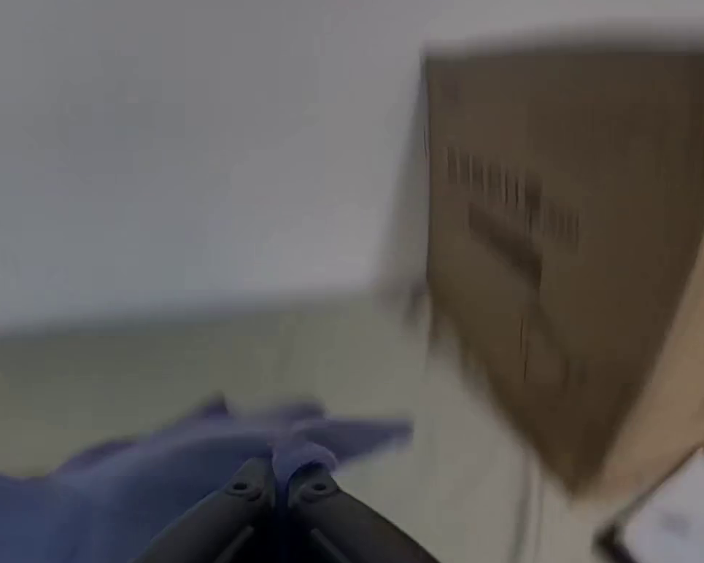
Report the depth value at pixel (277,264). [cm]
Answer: About 83.8cm.
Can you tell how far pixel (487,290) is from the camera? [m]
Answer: About 0.625m.
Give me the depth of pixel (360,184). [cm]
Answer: About 80.2cm.
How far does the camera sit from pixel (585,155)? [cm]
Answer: About 36.6cm.
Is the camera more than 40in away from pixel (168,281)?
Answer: No.
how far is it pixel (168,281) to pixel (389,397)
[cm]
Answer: About 51.5cm.
